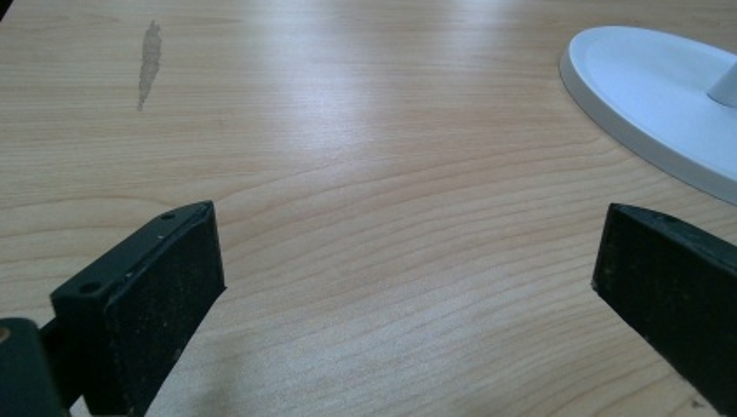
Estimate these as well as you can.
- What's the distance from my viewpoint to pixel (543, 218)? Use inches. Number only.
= 6.6
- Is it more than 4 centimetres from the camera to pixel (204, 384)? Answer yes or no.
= yes
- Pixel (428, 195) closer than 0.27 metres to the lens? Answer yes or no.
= yes
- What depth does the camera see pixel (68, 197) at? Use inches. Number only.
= 5.4
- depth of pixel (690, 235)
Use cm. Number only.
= 6.7
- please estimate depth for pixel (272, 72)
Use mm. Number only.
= 211
